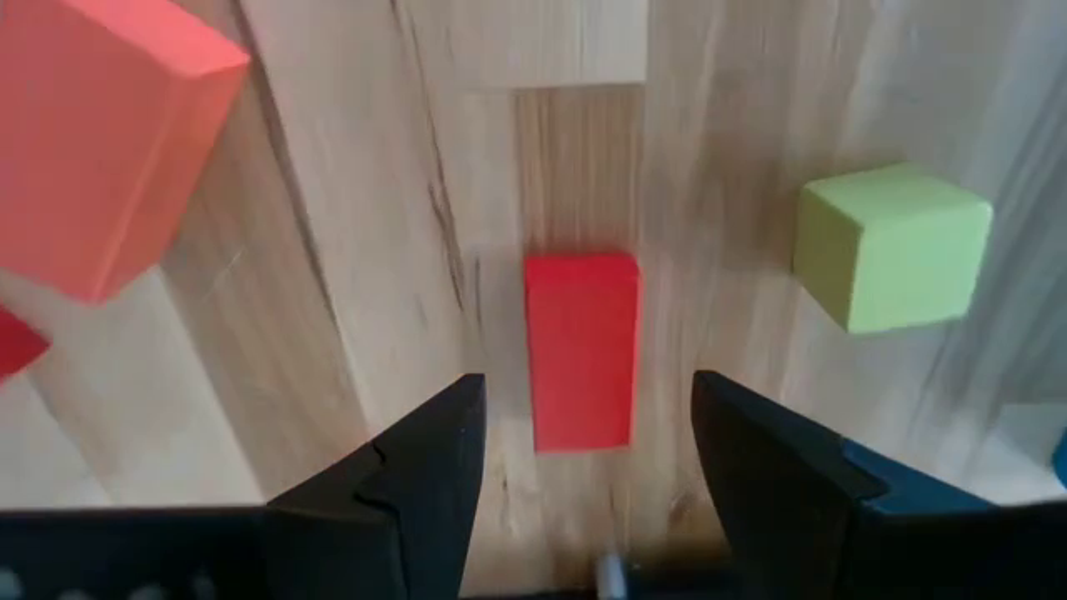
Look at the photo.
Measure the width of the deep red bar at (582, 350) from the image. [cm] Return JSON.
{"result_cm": 3.1}
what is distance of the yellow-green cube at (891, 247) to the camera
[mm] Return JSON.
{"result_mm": 121}
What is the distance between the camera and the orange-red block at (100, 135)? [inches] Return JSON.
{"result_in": 4.0}
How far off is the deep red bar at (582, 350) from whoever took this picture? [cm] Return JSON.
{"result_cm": 15.2}
